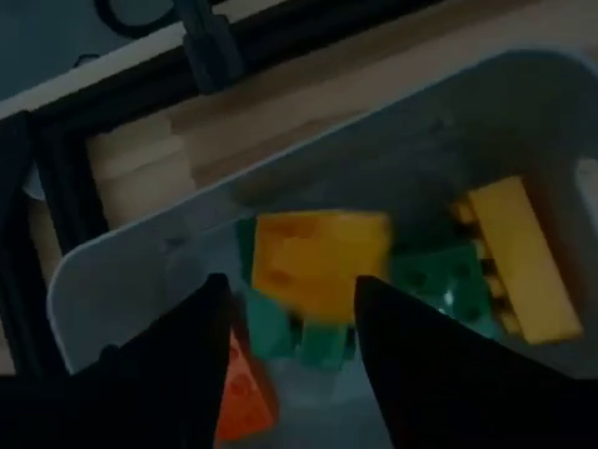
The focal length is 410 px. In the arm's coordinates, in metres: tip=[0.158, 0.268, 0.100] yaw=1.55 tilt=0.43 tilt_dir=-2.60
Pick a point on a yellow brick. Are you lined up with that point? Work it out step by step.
Yellow brick: at (315, 260)
Spot straight below the gripper: (316, 280)
Offset right in the picture ~ 0.000 m
Offset up in the picture ~ 0.007 m
Picture right, in the arm's axes = (cos(yaw), sin(yaw)) = (cos(1.55), sin(1.55)) = (0.021, 1.000)
Picture up, in the arm's axes = (-sin(yaw), cos(yaw)) = (-1.000, 0.021)
Move = offset right * picture right + offset up * picture up = 0.000 * (0.021, 1.000) + 0.007 * (-1.000, 0.021) = (-0.007, 0.000) m
Goal = tip + move = (0.158, 0.268) + (-0.007, 0.000) = (0.151, 0.268) m
Distance to move = sqrt((-0.007)**2 + 0.000**2) = 0.007 m
Lined up (within 0.02 m)? 0.007 < 0.02, so yes
